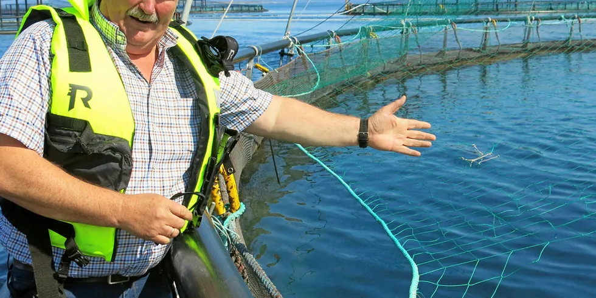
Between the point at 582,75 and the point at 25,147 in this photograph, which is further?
the point at 582,75

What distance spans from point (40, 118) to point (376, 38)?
399 inches

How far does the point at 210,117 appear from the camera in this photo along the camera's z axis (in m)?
2.31

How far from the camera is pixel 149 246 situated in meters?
2.24

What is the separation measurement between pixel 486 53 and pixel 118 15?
14.4 meters

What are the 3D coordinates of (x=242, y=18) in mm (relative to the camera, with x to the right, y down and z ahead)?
(-4066, -9638, 43844)

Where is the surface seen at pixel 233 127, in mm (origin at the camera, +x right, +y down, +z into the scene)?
(-281, -95, 2600)

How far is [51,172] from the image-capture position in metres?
1.85

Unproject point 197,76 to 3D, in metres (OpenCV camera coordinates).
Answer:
(-0.39, -0.28, 2.34)

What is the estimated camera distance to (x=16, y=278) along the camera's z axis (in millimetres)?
2189

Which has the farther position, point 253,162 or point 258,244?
point 253,162

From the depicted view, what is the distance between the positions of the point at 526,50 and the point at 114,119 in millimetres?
15877

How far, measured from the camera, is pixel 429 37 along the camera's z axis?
542 inches

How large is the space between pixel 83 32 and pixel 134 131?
0.39 metres

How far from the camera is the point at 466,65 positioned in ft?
49.2

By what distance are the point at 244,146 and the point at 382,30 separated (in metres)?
7.04

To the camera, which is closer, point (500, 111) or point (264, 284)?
point (264, 284)

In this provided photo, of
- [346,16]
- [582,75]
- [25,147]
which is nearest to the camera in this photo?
[25,147]

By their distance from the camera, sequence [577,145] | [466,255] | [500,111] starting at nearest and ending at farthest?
[466,255] < [577,145] < [500,111]

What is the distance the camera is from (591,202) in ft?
19.6

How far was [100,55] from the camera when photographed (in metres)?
2.09

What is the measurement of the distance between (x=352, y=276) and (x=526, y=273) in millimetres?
1420

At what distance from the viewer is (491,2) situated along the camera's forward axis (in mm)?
20062
